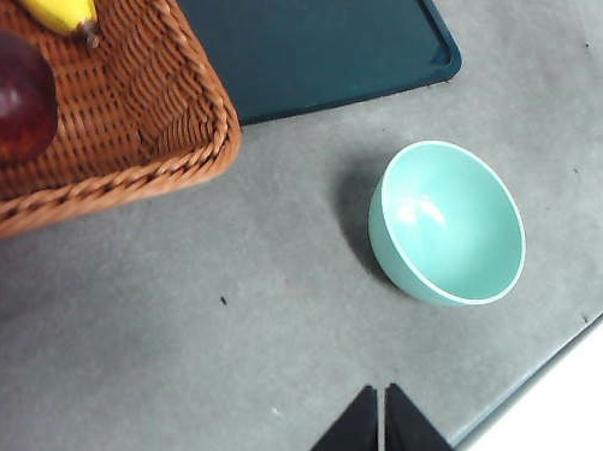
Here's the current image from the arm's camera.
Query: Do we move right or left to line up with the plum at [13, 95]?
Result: Relative to the gripper, the plum at [13, 95] is on the left.
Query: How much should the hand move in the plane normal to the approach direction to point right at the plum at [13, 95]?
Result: The alignment correction needed for the plum at [13, 95] in gripper coordinates is 16.2 centimeters left and 5.9 centimeters up.
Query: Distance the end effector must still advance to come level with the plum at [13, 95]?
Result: In the gripper's forward direction, the gap from the tips to the plum at [13, 95] measures 14.6 centimeters.
